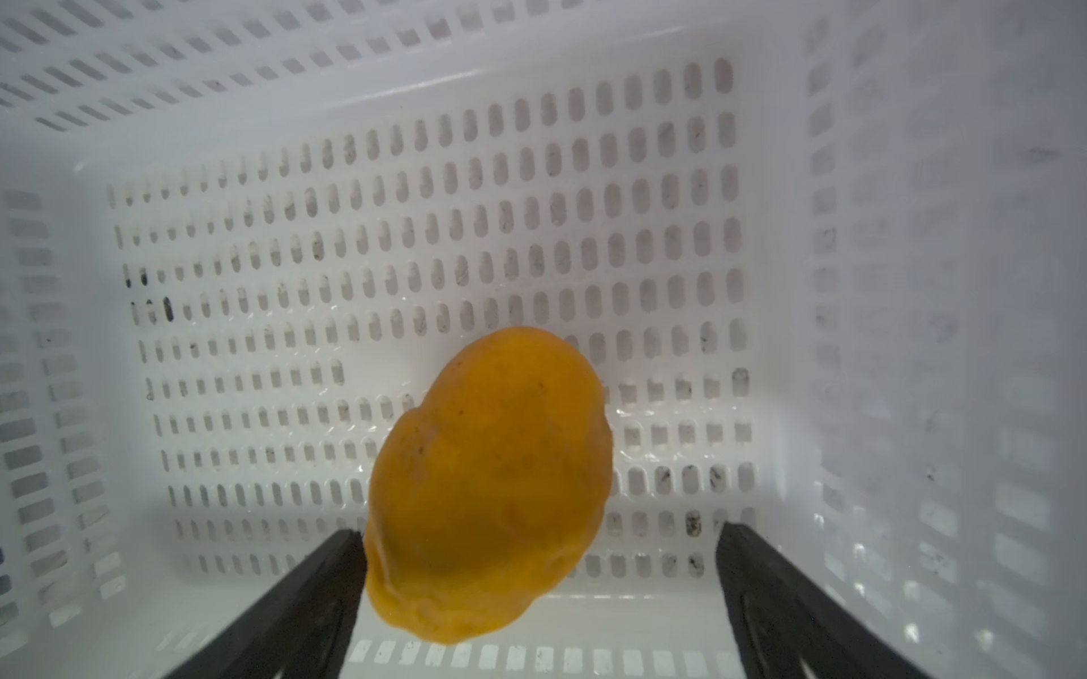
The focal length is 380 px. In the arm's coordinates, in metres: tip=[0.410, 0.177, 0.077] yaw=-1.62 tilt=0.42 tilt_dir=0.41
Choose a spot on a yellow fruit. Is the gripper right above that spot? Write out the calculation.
Yellow fruit: pixel (492, 468)
Spot straight below the gripper: (533, 545)
Offset right in the picture ≈ -0.011 m
Offset up in the picture ≈ 0.017 m
Picture right, in the arm's axes = (cos(yaw), sin(yaw)) = (cos(-1.62), sin(-1.62)) = (-0.049, -0.999)
Picture up, in the arm's axes = (-sin(yaw), cos(yaw)) = (0.999, -0.049)
Move = offset right × picture right + offset up × picture up = -0.011 × (-0.049, -0.999) + 0.017 × (0.999, -0.049) = (0.018, 0.010) m
Target = tip + move = (0.410, 0.177) + (0.018, 0.010) = (0.428, 0.187) m
Distance to move = √(0.018² + 0.010²) = 0.021 m
Lined up (within 0.02 m)? 0.021 ≥ 0.02, so no
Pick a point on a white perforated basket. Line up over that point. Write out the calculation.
White perforated basket: pixel (771, 196)
Spot straight below the gripper: (533, 545)
Offset right in the picture ≈ 0.071 m
Offset up in the picture ≈ 0.089 m
Picture right, in the arm's axes = (cos(yaw), sin(yaw)) = (cos(-1.62), sin(-1.62)) = (-0.049, -0.999)
Picture up, in the arm's axes = (-sin(yaw), cos(yaw)) = (0.999, -0.049)
Move = offset right × picture right + offset up × picture up = 0.071 × (-0.049, -0.999) + 0.089 × (0.999, -0.049) = (0.085, -0.075) m
Target = tip + move = (0.410, 0.177) + (0.085, -0.075) = (0.495, 0.102) m
Distance to move = √(0.085² + (-0.075)²) = 0.113 m
Already lined up (within 0.02 m)? 0.113 ≥ 0.02, so no
